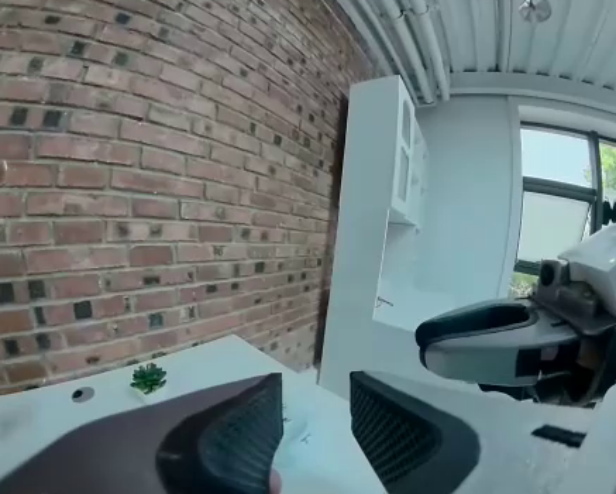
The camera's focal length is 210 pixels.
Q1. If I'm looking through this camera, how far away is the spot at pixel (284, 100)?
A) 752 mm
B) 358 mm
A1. A)

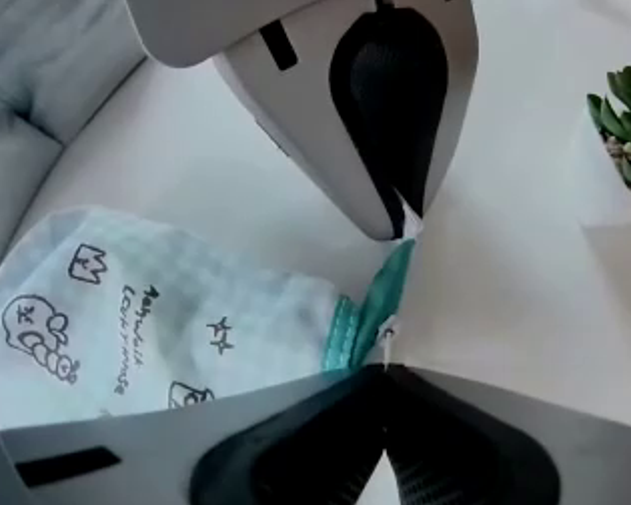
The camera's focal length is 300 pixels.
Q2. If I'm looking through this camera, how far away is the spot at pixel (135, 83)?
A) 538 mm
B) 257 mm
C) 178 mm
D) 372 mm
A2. B)

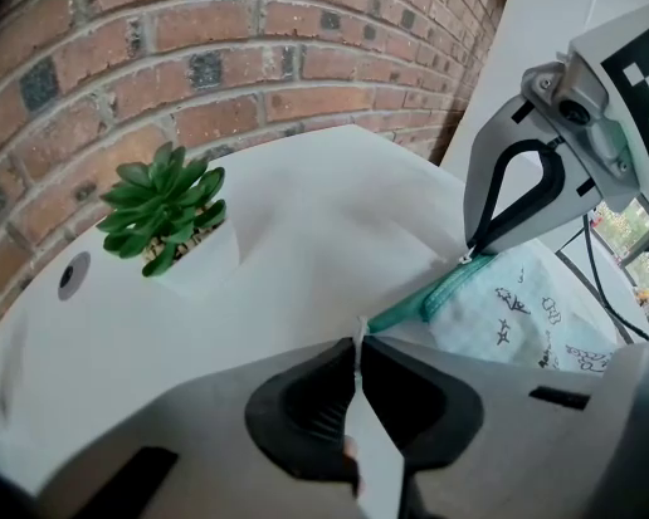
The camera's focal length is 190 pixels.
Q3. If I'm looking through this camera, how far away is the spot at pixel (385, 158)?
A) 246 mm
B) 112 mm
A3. A)

